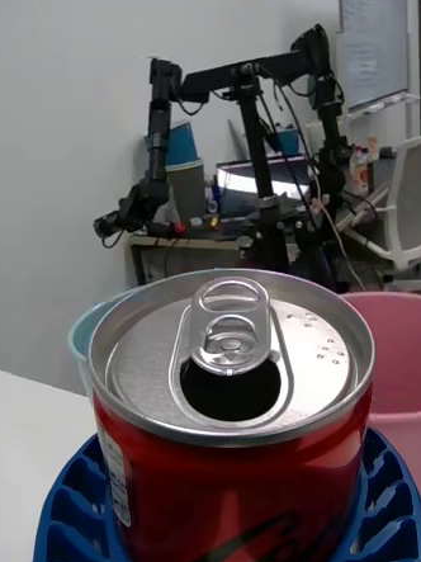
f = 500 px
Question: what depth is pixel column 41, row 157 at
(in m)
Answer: 1.66

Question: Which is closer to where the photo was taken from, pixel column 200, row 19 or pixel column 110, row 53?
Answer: pixel column 110, row 53

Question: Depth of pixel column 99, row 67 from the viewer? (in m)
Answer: 1.84

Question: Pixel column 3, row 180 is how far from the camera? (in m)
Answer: 1.56

